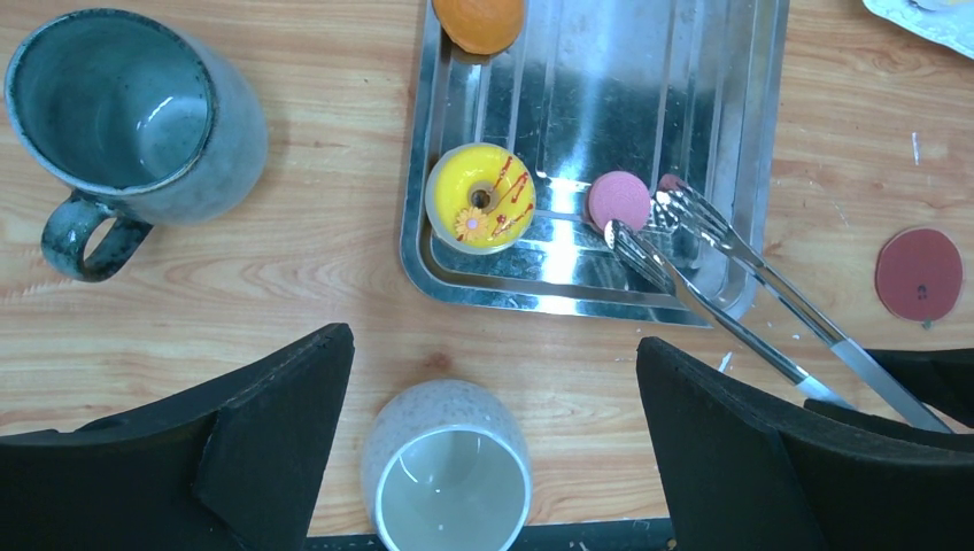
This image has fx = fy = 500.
<question>After spinning the image half a turn, is the red disc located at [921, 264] on the right-hand side?
A: no
B: yes</question>
<answer>A: no</answer>
<question>Suppose I mirror this picture across its vertical axis. Would the red disc then appear on the right or left?
A: right
B: left</question>
<answer>B: left</answer>
<question>Moving straight at a fixed speed, which of the mug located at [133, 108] or the red disc would take the camera more seconds to touch?
A: the mug
B: the red disc</question>
<answer>B: the red disc</answer>
<question>If tape were laid horizontally from the left edge of the picture, which would it reach using less tape, the mug or the pink biscuit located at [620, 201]?
A: the mug
B: the pink biscuit</question>
<answer>A: the mug</answer>
<question>Would a block dropped immediately to the image-right of the mug crowd the space between the mug and the pink biscuit?
A: yes
B: no</question>
<answer>A: yes</answer>
<question>If the photo were flipped upside down, which of the mug or the pink biscuit would end up nearer the top edge?
A: the mug
B: the pink biscuit</question>
<answer>B: the pink biscuit</answer>
